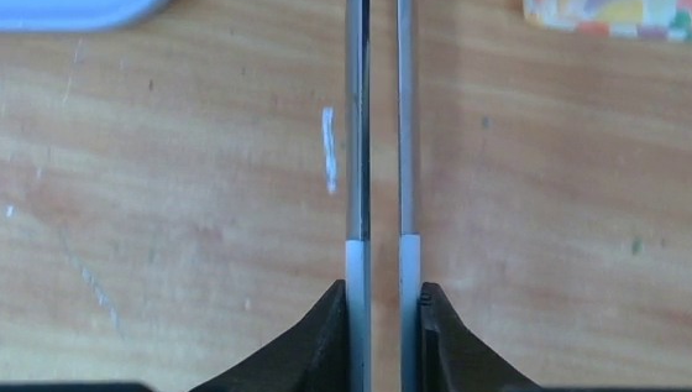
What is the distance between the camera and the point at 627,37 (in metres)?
0.163

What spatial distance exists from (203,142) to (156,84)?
23 mm

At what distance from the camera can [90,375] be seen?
0.186m

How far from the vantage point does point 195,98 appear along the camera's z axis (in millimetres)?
176

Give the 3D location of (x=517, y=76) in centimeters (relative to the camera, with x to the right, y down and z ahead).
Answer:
(5.5, -3.8, 16.7)

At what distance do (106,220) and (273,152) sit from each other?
5.8 cm

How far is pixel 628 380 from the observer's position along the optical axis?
0.172 m

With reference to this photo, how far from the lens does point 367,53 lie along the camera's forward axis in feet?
0.557

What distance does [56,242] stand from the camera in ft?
0.600

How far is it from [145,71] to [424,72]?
8.7 cm

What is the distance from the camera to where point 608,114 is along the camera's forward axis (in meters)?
0.166

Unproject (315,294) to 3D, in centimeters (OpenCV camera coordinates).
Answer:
(-0.9, 3.3, 17.8)

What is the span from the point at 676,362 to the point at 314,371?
0.494ft

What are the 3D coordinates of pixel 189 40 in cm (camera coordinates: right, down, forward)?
(-4.8, -4.8, 17.5)

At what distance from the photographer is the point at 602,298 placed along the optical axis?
0.171 meters

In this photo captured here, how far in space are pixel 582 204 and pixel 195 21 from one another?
0.137 m

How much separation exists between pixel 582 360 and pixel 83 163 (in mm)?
178

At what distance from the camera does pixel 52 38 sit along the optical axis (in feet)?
0.583
